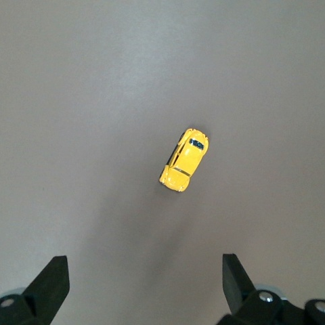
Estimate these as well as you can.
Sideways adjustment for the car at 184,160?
Right 4.6 centimetres.

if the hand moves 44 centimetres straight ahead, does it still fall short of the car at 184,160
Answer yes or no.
No.

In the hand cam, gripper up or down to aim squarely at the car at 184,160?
Up.

